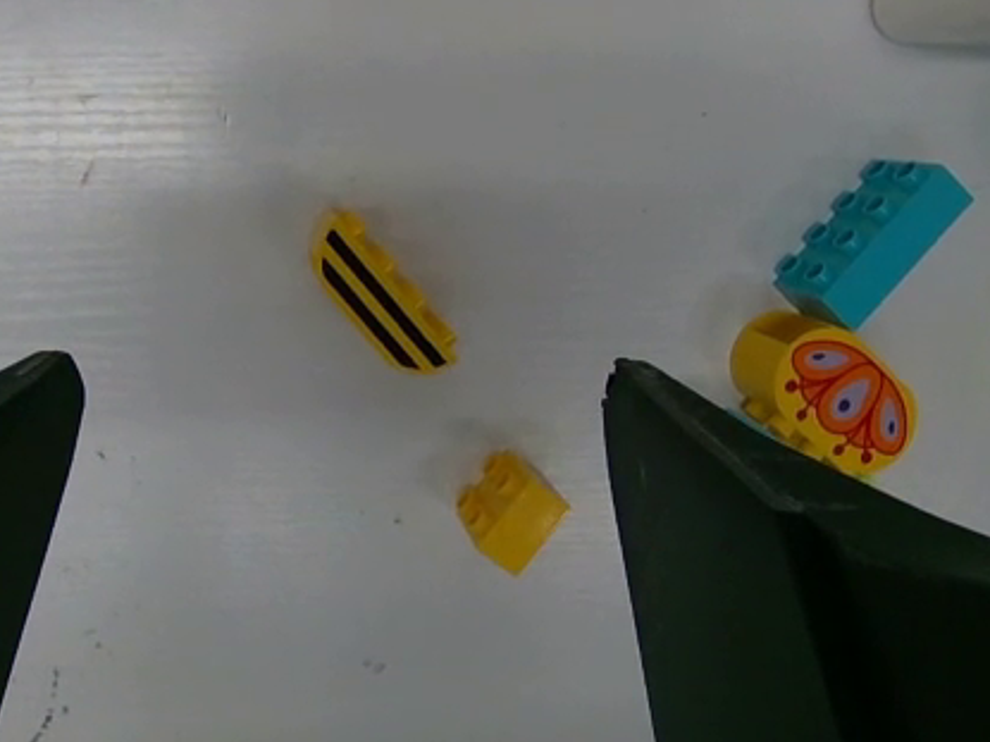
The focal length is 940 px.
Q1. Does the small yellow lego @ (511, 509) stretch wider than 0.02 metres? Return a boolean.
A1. true

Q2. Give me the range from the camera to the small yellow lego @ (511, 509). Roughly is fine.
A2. 13 inches

